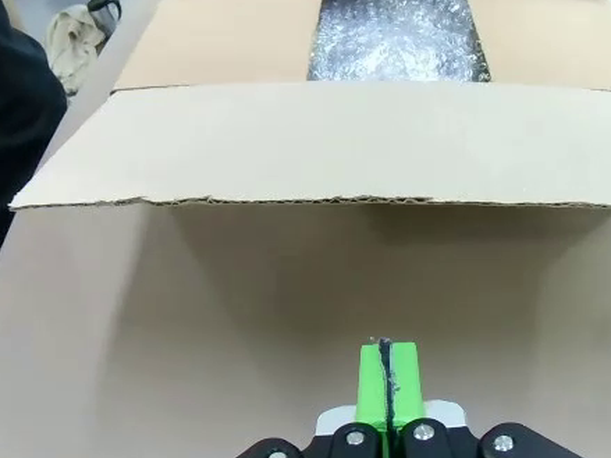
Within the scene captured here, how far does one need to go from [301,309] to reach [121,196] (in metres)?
0.16

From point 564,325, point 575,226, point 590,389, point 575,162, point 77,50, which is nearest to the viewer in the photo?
point 575,162

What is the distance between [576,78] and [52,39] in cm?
148.6

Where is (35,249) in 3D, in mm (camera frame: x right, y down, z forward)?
(-215, 16, 362)

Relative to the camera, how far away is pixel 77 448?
0.27 m

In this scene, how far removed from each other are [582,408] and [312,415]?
0.16 m

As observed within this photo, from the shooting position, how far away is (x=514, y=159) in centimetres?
18.7

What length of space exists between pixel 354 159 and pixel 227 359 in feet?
0.54

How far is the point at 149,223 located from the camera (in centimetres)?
36.4

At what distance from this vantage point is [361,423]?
10.6 cm

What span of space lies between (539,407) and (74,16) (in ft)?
5.01

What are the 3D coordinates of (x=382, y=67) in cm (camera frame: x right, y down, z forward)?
(4.3, -9.2, 27.6)

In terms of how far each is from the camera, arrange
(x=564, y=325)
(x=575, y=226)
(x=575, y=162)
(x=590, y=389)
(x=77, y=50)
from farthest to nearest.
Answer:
(x=77, y=50)
(x=575, y=226)
(x=564, y=325)
(x=590, y=389)
(x=575, y=162)

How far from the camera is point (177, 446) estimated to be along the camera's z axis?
0.27m

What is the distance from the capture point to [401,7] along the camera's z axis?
12.18 inches

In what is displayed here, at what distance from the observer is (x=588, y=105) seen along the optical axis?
23.3cm

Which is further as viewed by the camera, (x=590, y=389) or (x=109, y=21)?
(x=109, y=21)

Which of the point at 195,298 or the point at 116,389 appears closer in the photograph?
the point at 116,389

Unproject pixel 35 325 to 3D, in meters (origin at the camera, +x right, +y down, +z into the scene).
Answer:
(-0.196, 0.068, 0.325)

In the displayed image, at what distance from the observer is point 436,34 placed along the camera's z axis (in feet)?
0.95

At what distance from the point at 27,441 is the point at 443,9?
0.40 meters

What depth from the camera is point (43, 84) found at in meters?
0.54

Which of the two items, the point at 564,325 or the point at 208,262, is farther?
the point at 208,262
